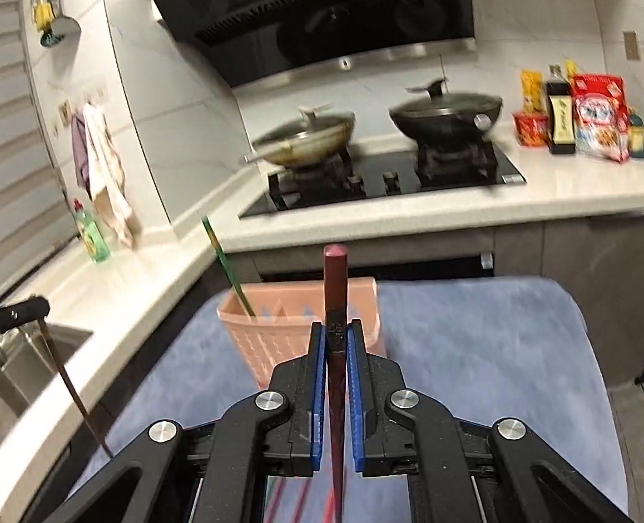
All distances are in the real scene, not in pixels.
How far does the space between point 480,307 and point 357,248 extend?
353mm

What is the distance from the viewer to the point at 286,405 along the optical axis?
0.075 meters

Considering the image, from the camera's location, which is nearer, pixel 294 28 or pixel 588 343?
pixel 588 343

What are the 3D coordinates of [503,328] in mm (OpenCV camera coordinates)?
(262, 100, 447)

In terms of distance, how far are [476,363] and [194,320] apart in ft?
1.733

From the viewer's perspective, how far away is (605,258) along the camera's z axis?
630 millimetres

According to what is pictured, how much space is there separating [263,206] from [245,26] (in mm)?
600

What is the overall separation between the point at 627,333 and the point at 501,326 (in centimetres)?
71.9

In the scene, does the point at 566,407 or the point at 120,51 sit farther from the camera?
the point at 120,51

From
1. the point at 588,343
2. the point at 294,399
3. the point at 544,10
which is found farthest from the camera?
the point at 544,10

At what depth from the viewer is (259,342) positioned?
40.1cm

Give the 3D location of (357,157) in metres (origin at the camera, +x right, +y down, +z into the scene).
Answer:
(0.126, -0.369, 1.184)

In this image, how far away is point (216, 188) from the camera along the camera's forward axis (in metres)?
1.115

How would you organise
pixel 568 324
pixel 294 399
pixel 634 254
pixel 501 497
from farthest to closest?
pixel 634 254 → pixel 568 324 → pixel 294 399 → pixel 501 497

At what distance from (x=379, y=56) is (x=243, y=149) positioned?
0.634 m

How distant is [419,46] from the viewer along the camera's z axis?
93.2cm

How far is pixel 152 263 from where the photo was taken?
0.849 metres

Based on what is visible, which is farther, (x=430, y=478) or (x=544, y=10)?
(x=544, y=10)

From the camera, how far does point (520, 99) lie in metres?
0.977

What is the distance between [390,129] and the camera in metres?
1.178

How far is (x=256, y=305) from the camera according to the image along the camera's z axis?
45.0 centimetres

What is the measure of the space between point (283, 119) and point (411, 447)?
4.393 feet

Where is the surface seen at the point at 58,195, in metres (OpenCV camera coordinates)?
(-0.931, -0.218, 0.933)
